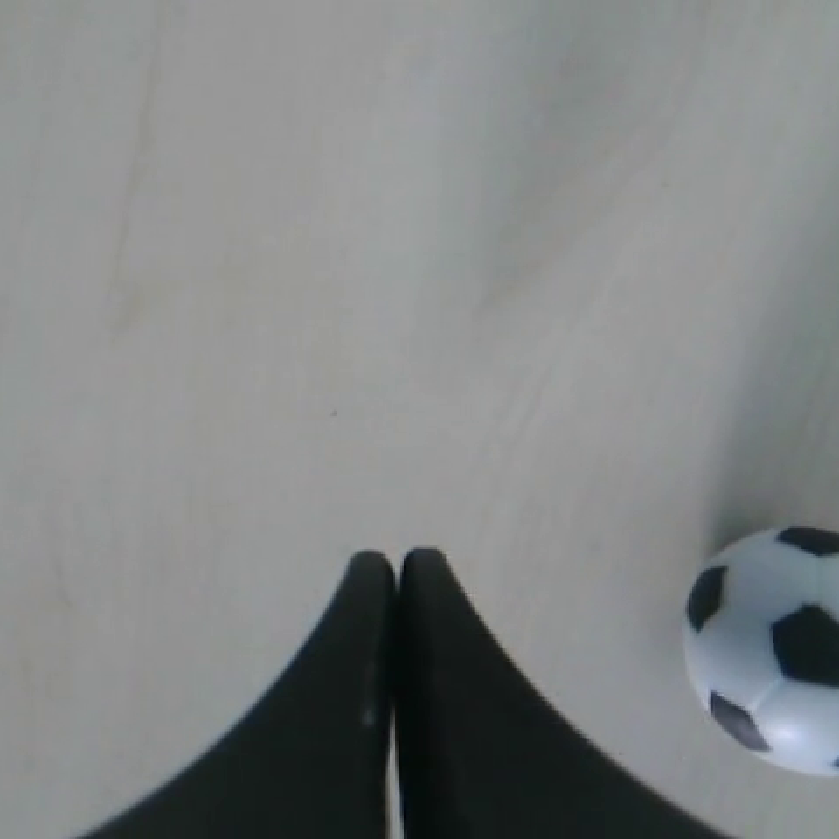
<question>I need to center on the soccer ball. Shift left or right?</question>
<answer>right</answer>
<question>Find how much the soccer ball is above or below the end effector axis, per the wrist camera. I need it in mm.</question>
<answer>down 4 millimetres</answer>
